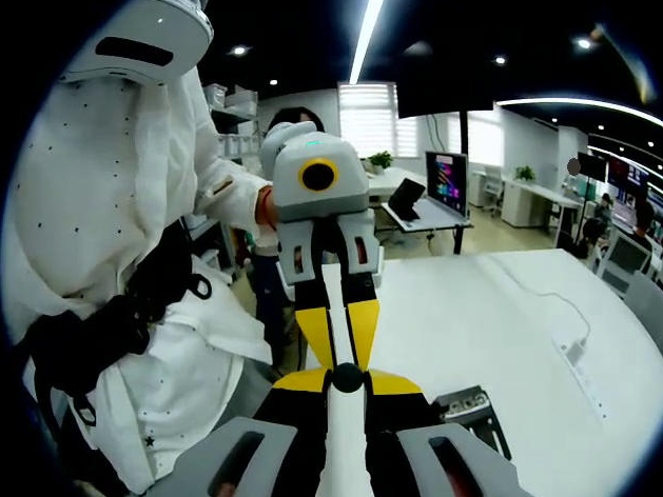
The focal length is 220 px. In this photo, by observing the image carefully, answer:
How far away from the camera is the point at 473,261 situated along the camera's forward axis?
2.146ft

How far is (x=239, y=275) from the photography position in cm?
210.3

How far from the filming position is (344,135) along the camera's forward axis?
3977 millimetres

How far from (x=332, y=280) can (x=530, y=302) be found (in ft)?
1.952

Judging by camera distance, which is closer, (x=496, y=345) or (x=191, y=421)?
(x=191, y=421)

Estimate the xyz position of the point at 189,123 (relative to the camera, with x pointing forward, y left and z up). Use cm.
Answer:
(19.7, 17.1, 15.2)

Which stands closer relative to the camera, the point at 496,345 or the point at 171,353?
the point at 171,353

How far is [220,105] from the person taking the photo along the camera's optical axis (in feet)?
5.315

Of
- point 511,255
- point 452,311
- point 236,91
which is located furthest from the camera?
point 236,91

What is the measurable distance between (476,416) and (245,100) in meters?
3.082

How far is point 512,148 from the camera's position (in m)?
3.439

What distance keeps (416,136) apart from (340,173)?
466.7 centimetres

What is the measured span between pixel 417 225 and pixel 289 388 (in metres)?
0.717

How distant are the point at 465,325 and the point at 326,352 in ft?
1.432

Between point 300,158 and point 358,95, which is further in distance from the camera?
point 358,95

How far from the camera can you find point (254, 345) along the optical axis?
239 millimetres

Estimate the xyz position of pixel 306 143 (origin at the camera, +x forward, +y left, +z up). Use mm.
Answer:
(146, 18, 75)

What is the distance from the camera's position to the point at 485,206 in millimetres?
3442

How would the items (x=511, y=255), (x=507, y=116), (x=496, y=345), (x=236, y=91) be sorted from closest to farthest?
(x=496, y=345)
(x=511, y=255)
(x=236, y=91)
(x=507, y=116)

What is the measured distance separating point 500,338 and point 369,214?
43.9 cm

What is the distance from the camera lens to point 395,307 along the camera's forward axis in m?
0.506

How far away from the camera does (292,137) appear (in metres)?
0.166

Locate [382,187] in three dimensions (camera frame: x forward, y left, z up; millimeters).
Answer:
(1980, -462, 565)
